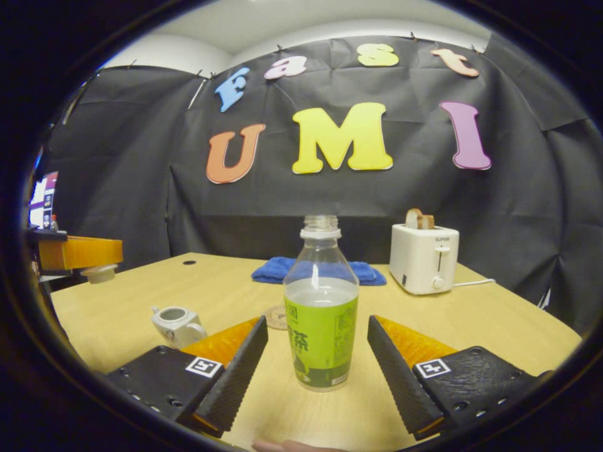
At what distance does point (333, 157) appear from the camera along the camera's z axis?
67.6cm

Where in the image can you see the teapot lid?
(98, 273)

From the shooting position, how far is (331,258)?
0.481ft

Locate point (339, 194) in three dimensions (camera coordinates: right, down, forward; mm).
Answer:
(128, -124, 674)

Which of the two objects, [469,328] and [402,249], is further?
[402,249]

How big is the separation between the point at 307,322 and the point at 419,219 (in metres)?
0.442

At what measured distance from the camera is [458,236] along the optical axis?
1.127 feet

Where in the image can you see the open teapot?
[176, 324]

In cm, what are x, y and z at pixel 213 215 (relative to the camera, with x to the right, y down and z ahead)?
(-42.5, -5.8, 90.5)

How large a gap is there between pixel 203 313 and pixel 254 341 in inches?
11.13

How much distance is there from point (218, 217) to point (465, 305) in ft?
3.193

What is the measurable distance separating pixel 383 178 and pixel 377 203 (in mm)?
97

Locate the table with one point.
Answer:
[502, 320]

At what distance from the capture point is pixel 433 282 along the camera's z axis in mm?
361

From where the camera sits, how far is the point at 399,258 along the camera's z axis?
18.66 inches

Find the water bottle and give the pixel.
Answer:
[320, 314]

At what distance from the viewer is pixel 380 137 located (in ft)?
1.974

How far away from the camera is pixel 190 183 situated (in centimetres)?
96.9

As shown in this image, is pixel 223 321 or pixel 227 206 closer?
pixel 223 321

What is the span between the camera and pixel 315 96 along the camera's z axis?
2.298 ft
